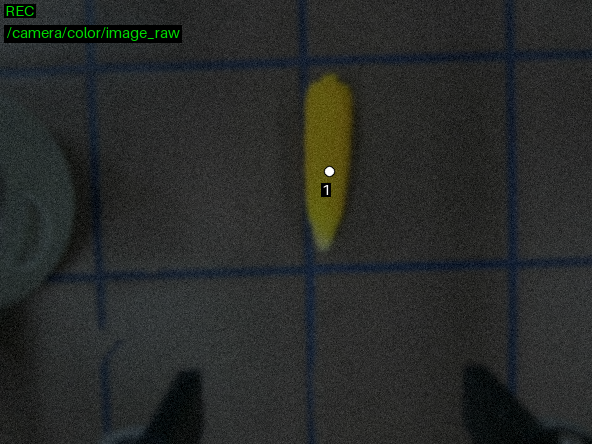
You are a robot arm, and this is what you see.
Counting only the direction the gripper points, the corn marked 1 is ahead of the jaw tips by 297 millimetres.
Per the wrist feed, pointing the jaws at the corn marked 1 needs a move up.
